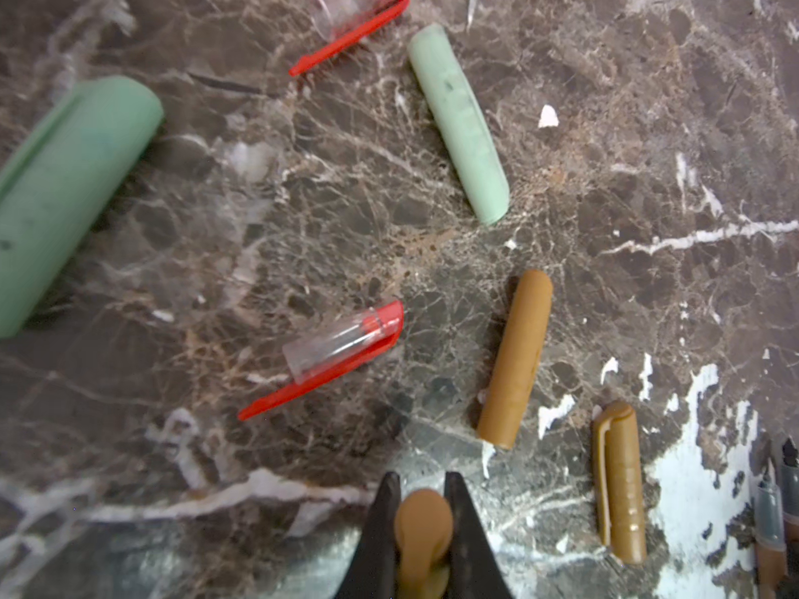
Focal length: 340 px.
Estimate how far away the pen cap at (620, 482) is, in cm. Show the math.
True span ~ 1.8 cm
Opposite edges: (595, 485), (642, 481)
Apparent span = sqrt((642 - 595)**2 + (485 - 481)**2) = 47 px
Depth = focal length * true span / apparent span = 340 * 1.8 / 47 = 13.0 cm
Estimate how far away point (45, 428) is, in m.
0.077
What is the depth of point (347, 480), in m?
0.103
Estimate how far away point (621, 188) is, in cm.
15.0
